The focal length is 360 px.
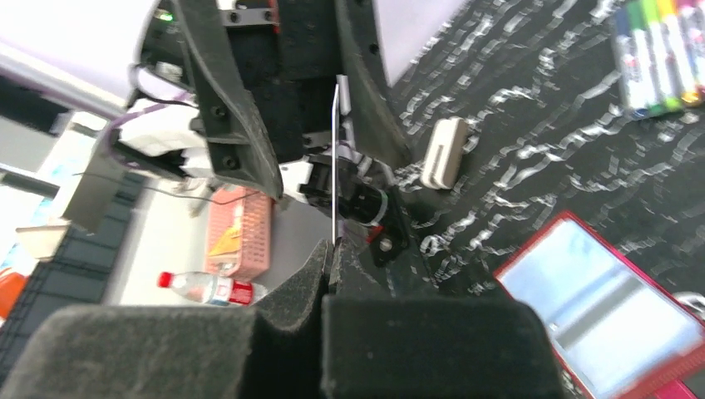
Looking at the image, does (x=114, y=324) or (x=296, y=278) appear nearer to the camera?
(x=114, y=324)

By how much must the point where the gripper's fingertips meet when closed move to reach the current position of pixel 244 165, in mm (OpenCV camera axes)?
(-55, -39, 60)

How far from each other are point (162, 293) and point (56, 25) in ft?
6.55

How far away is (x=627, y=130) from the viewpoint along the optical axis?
0.35 meters

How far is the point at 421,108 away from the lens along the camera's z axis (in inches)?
24.69

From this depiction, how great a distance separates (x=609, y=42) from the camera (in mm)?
398

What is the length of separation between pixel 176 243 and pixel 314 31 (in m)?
2.66

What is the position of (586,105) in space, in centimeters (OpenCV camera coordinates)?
(25.7, -10.8, 39.4)

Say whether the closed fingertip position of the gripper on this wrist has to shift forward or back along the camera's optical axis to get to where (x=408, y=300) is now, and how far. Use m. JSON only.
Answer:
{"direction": "back", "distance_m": 0.115}

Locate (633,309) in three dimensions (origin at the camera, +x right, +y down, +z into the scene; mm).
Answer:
(227, 86, 289)

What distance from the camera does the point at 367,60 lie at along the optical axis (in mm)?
204

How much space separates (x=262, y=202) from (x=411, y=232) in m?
0.53

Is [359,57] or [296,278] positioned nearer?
[296,278]

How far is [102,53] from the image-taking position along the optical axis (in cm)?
65.4

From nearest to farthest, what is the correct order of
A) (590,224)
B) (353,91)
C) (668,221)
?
(353,91)
(668,221)
(590,224)

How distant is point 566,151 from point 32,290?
2427mm

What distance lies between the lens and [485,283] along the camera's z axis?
0.41 meters

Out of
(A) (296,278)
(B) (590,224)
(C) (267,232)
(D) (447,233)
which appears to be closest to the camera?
(A) (296,278)

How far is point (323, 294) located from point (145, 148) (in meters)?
0.49

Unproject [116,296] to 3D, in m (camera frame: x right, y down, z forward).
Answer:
(-1.379, 0.543, 2.084)

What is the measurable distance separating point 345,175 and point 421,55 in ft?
1.08

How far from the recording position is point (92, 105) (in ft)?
2.24

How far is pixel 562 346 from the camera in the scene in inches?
12.58

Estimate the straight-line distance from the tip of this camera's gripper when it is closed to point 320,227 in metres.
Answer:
0.61

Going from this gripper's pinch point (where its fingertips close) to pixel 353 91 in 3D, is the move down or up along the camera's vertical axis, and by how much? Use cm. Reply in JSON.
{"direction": "up", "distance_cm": 8.6}

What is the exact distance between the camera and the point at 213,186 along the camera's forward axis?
1.33 m

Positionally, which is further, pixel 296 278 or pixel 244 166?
pixel 244 166
